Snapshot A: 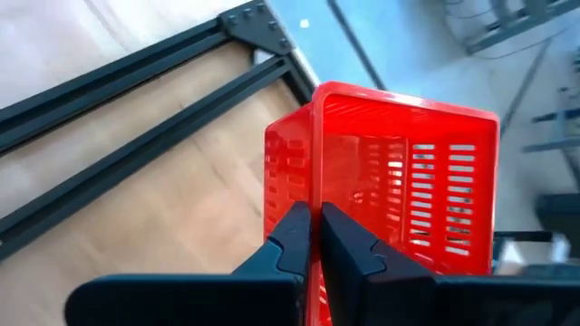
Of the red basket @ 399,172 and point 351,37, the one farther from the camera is point 351,37.
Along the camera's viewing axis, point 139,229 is 8.7 in out.
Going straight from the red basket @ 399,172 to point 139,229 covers 7.6 in.
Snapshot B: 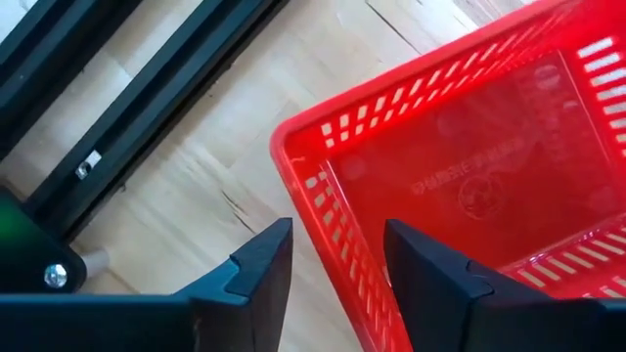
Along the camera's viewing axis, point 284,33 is 5.9 in out.
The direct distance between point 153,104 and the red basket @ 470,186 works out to 5.9 in.
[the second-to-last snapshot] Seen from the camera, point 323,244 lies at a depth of 3.6 in.
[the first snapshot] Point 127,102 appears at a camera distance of 9.2 in.
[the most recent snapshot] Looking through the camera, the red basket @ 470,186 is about 5.9 in away.
